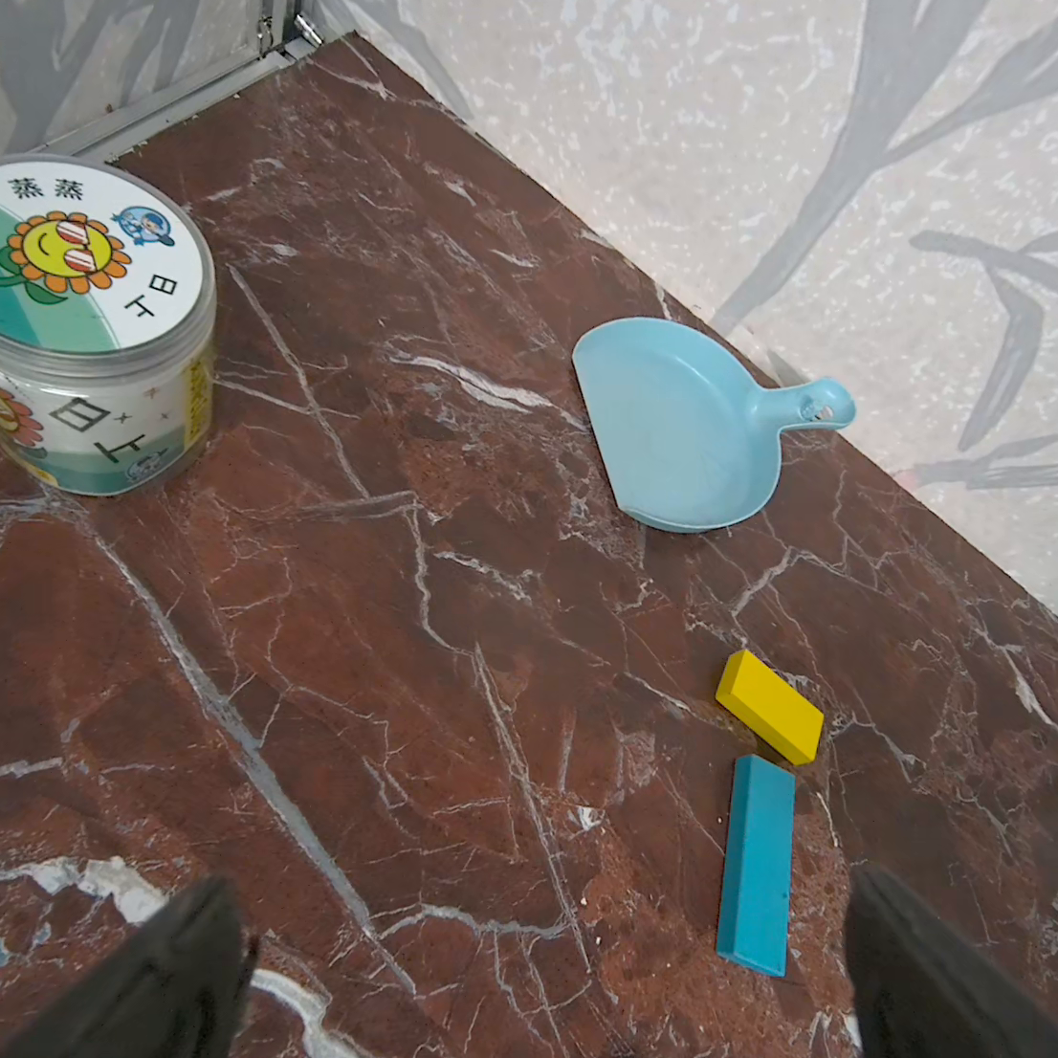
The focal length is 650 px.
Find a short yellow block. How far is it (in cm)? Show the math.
Position in the image: (757, 694)
Edges: (725, 668), (817, 746)
Span in the image = √((817 − 725)² + (746 − 668)²) = 121 px
Actual span ≈ 6.7 cm
Depth = focal length × actual span ÷ span in the image = 650 × 6.7 ÷ 121 = 36.0 cm
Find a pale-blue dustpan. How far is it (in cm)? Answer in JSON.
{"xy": [687, 419], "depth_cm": 44.1}
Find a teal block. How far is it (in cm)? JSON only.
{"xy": [757, 877], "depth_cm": 31.1}
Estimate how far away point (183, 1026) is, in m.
0.082
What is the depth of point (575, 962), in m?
0.275
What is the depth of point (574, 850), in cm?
29.4
